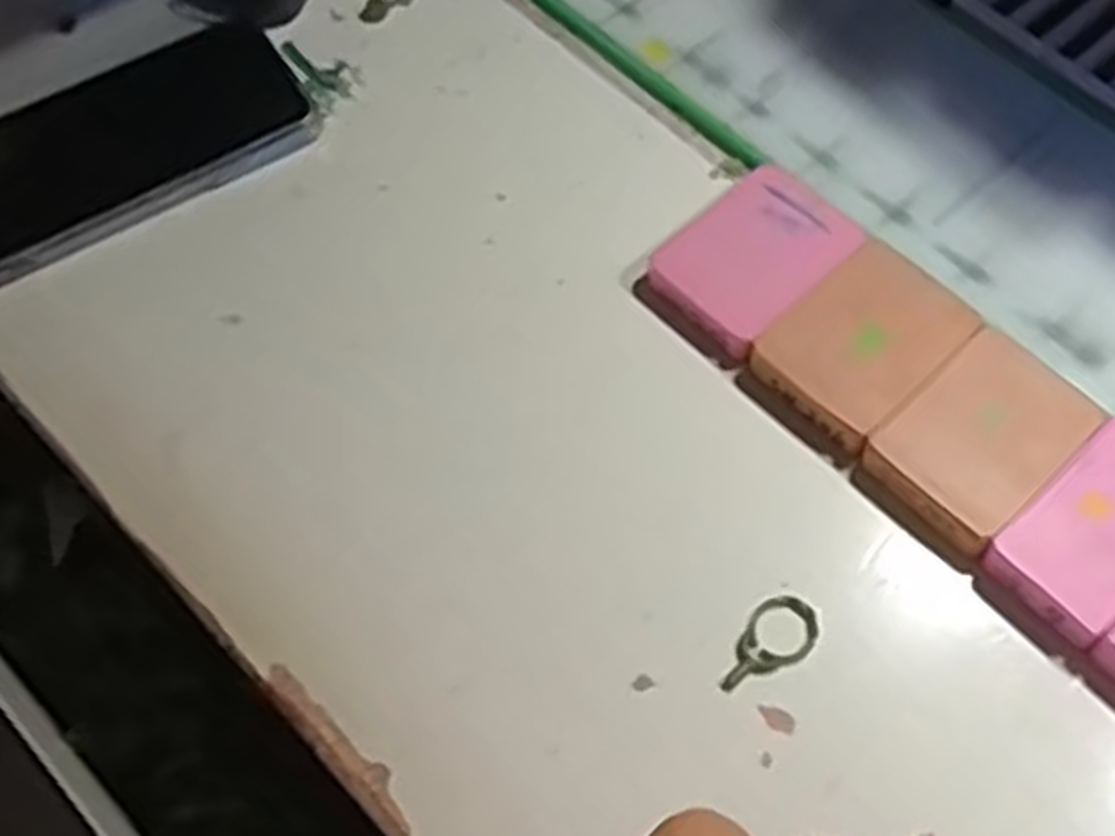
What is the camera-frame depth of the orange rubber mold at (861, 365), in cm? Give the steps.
Edge pixels: (926, 273), (793, 411)
Physical size across the view ≈ 6.8 cm
Apparent size = √((926 − 793)² + (411 − 273)²) = 192 px
Focal length ≈ 1180 px
Depth = focal length × physical size / apparent size = 1180 × 6.8 / 192 = 41.8 cm
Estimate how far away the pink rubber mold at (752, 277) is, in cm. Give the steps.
Edge pixels: (677, 325), (813, 191)
Physical size across the view ≈ 7.2 cm
Apparent size = √((813 − 677)² + (325 − 191)²) = 191 px
Depth = focal length × physical size / apparent size = 1180 × 7.2 / 191 = 44.5 cm
